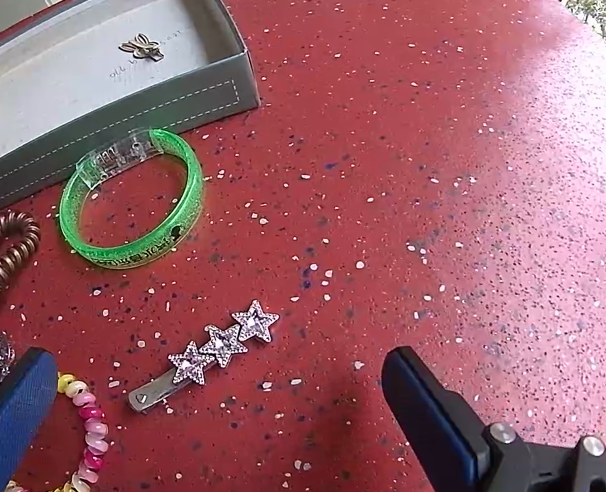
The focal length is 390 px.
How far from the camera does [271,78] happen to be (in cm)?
21.2

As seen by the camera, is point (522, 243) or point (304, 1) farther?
point (304, 1)

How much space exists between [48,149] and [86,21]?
0.206m

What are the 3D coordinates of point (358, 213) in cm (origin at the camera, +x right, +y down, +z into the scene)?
(2.4, -1.4, 16.4)

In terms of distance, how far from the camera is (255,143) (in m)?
0.188

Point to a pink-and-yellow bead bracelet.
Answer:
(78, 447)

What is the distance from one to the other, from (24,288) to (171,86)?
0.127 m

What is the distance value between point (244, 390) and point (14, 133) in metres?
0.242

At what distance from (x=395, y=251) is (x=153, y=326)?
103 mm

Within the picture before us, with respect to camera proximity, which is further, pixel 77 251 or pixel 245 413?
pixel 77 251

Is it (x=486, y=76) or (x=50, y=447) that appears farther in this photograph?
(x=486, y=76)

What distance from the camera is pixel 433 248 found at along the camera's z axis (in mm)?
154

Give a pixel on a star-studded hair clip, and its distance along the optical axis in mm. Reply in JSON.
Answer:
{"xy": [210, 356], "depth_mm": 130}

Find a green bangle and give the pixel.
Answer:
[132,206]

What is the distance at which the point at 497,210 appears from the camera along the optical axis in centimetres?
16.0

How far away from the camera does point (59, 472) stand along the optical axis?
115mm

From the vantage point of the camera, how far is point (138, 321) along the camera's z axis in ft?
0.481

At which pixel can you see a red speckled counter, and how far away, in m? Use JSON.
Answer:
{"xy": [417, 127], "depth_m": 0.185}

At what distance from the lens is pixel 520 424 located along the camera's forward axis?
118mm

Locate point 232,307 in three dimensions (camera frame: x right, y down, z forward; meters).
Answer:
(-0.027, 0.024, 0.148)

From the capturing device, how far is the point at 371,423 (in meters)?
0.124
